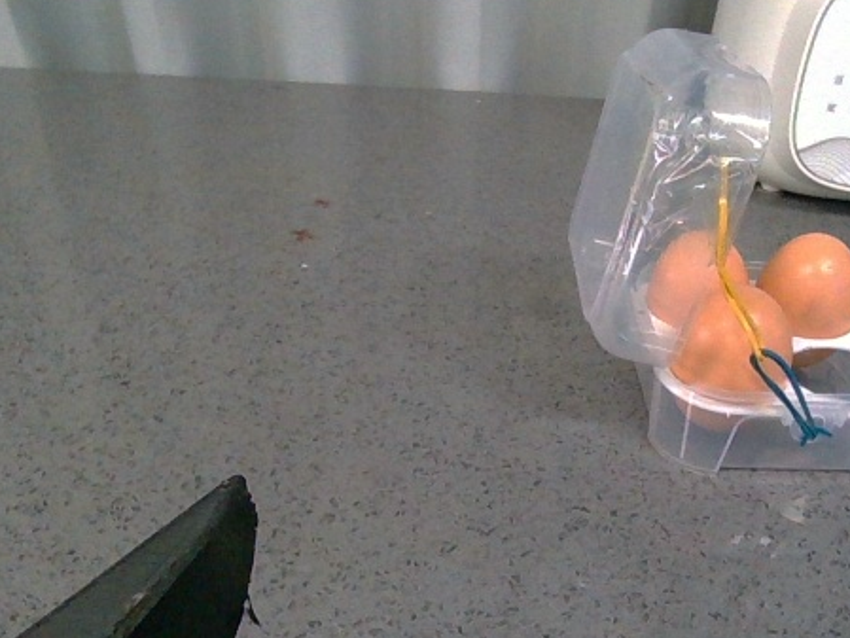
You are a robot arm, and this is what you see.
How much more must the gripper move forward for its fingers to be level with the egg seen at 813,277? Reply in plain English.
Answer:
Only counting the approach direction, the egg seen at 813,277 is forward of the fingertip plane by 19.0 cm.
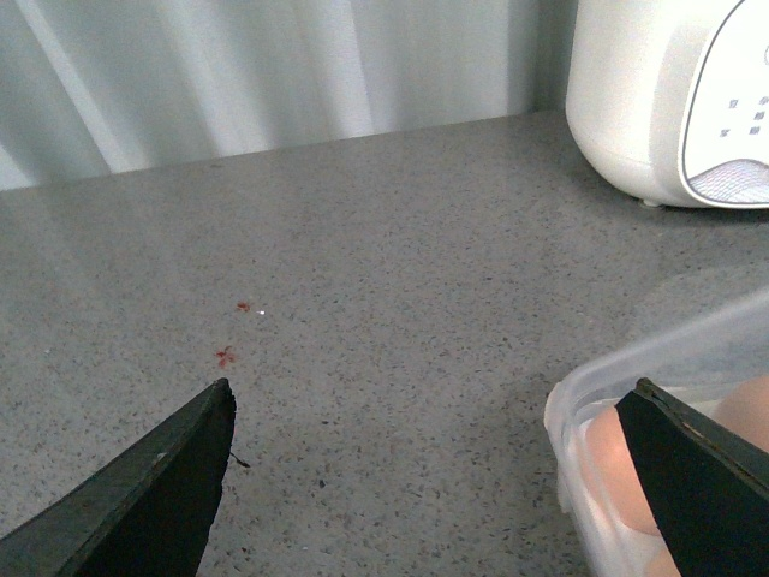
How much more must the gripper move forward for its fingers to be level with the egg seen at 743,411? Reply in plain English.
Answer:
Only counting the approach direction, the egg seen at 743,411 is forward of the fingertip plane by 3.8 cm.
